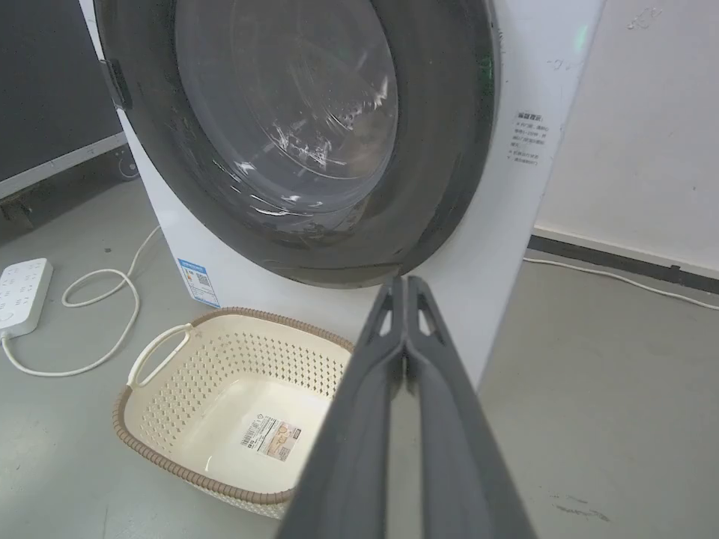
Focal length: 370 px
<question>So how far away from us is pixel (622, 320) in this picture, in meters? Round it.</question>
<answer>Roughly 0.75 meters.</answer>
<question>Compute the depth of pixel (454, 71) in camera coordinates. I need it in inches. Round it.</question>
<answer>Roughly 11 inches.</answer>
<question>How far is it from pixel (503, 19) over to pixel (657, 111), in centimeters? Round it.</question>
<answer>Roughly 61 centimeters.</answer>
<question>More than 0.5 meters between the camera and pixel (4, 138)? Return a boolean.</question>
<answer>True</answer>
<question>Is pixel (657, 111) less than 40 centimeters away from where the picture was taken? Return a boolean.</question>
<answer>False</answer>
